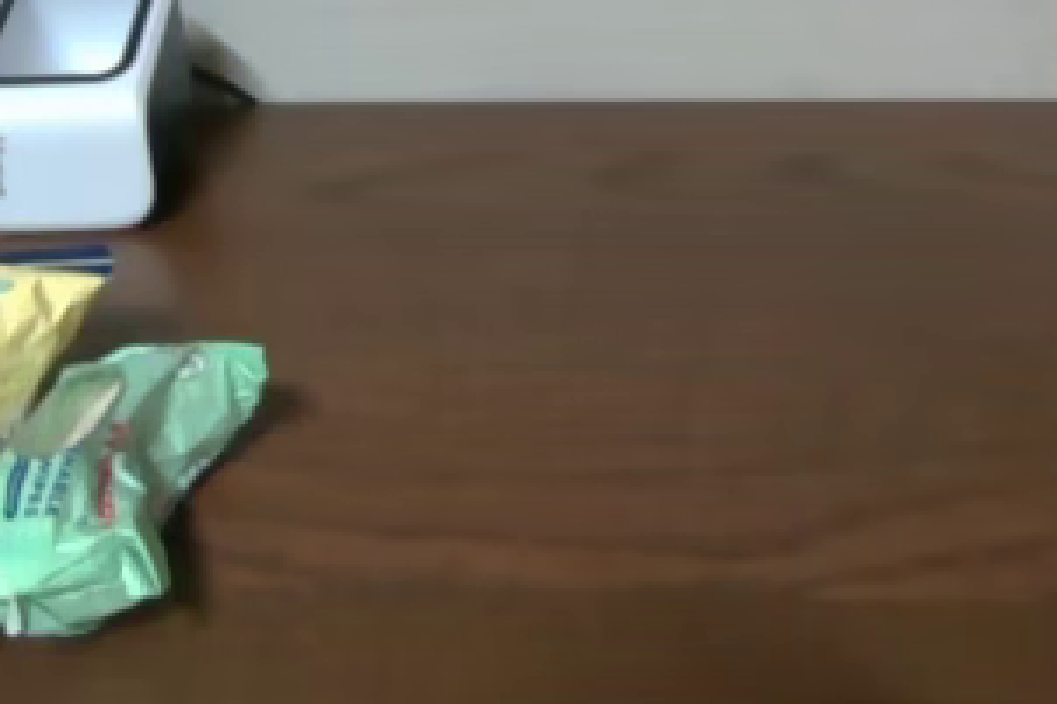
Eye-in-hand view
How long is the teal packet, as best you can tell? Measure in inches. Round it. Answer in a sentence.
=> The object referred to as the teal packet is roughly 4 in long.
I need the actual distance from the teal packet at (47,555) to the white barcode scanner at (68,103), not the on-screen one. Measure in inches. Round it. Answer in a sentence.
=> The estimated distance from the white barcode scanner at (68,103) to the teal packet at (47,555) is 10 in.
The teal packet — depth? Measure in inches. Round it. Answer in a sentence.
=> Measured from the camera, the teal packet is 11 in away.
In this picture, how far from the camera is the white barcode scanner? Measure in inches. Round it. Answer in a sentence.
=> The estimated depth of the white barcode scanner from the camera is 19 in.
